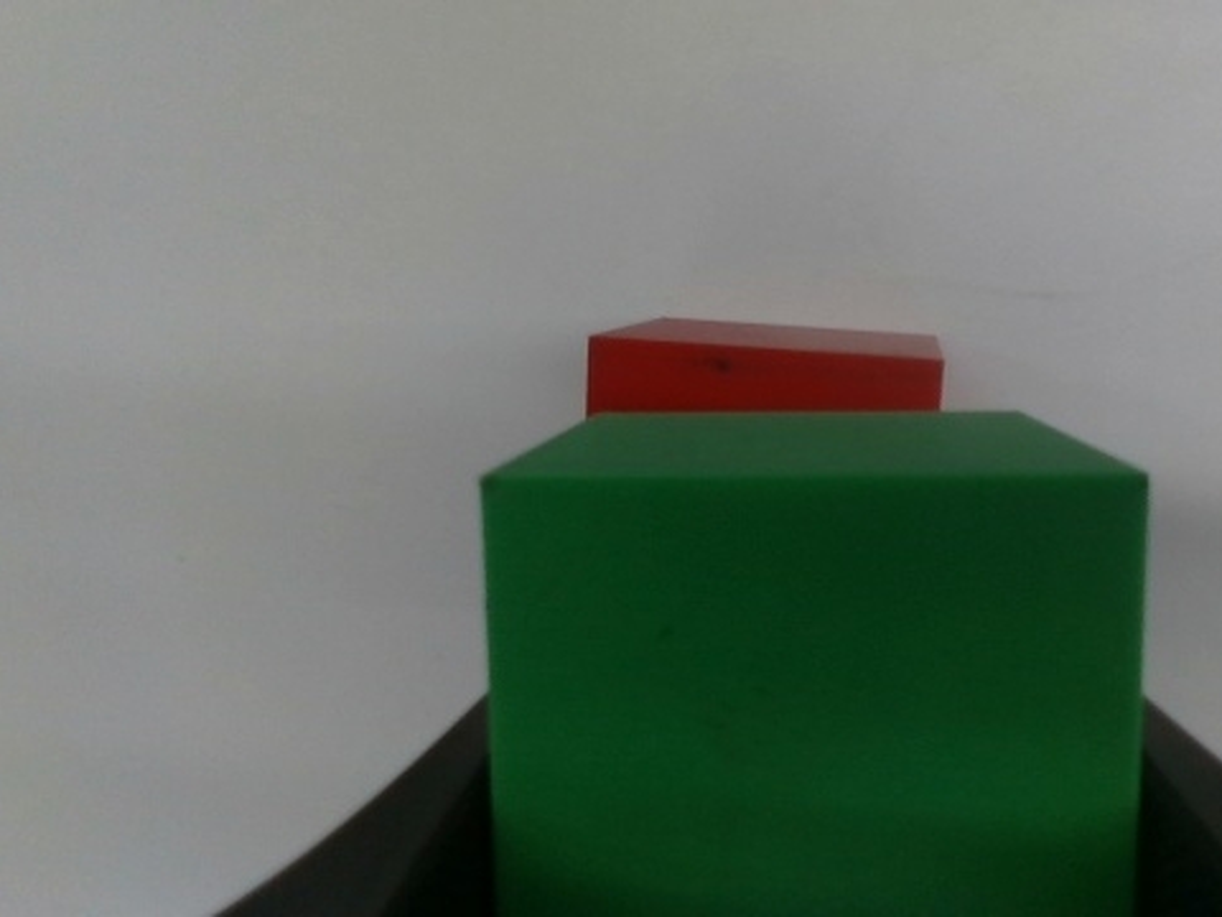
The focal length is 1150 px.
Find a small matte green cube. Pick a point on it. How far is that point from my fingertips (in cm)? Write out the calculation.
Where the fingertips would meet: pixel (835, 763), depth ≈ 11.9 cm
Small matte green cube: pixel (815, 653), depth ≈ 9.2 cm
Forward = object depth - fingertip depth = 9.2 - 11.9 = -2.7 cm
Right of the fingertips ≈ -0.3 cm
Down from the fingertips ≈ -1.6 cm
Distance = √(forward² + right² + down²) = √((-2.7)² + (-0.3)² + (-1.6)²) = 3.2 cm
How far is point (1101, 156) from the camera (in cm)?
19.9
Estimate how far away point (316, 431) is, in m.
0.220
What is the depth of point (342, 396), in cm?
21.8
